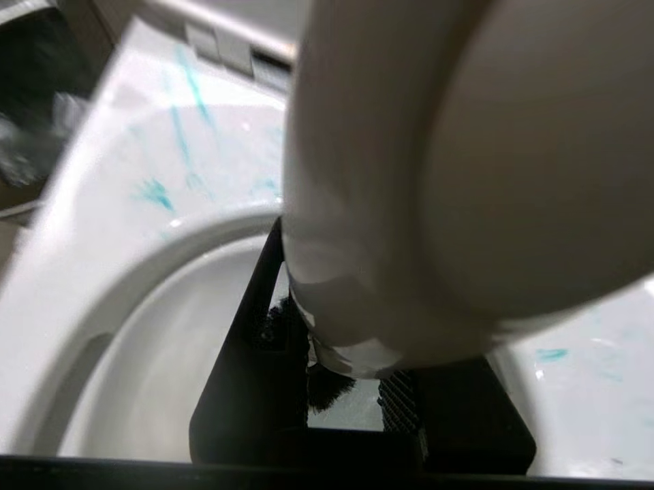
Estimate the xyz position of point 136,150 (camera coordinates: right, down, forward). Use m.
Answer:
(-0.114, -0.056, 0.256)

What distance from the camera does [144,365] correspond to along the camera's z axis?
323 mm

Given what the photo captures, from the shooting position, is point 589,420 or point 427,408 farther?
point 589,420

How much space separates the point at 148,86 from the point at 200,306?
0.163m

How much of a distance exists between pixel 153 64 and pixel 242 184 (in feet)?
0.298

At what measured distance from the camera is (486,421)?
0.075m

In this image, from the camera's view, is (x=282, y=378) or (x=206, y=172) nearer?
(x=282, y=378)

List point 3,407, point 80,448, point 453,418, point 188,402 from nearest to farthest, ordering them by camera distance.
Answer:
point 453,418, point 3,407, point 80,448, point 188,402

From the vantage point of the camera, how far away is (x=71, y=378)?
262 mm

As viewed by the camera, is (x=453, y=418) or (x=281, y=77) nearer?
(x=453, y=418)

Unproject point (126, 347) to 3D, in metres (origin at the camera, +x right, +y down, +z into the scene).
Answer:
(-0.142, 0.072, 0.302)

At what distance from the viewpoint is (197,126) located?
0.256 m

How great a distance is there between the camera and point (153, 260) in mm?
263

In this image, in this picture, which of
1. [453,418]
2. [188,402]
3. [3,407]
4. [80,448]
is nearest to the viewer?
[453,418]

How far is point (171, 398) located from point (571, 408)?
0.282 m

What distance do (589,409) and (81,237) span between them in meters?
0.301

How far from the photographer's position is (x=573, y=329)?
9.80 inches

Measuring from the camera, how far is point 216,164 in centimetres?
25.5

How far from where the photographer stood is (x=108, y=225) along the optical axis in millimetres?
253

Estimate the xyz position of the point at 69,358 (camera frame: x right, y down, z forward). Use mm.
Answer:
(-154, 68, 253)

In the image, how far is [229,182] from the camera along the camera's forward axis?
25.5 cm

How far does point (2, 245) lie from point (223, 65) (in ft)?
1.982

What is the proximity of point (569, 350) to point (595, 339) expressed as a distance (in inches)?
0.60
